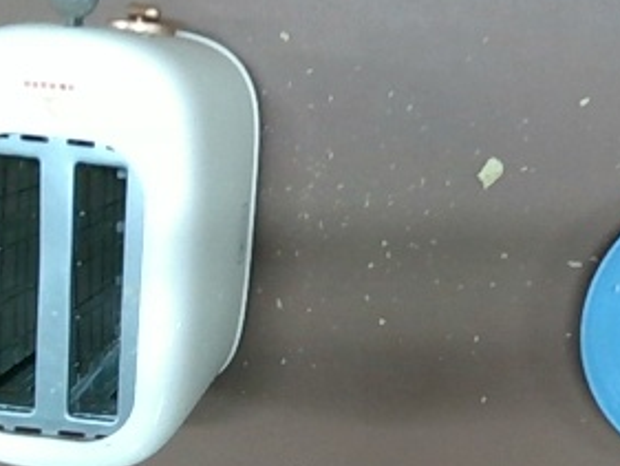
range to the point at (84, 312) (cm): 44.5
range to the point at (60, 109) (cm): 40.8
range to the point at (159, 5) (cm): 55.8
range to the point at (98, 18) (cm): 56.3
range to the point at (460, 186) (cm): 55.6
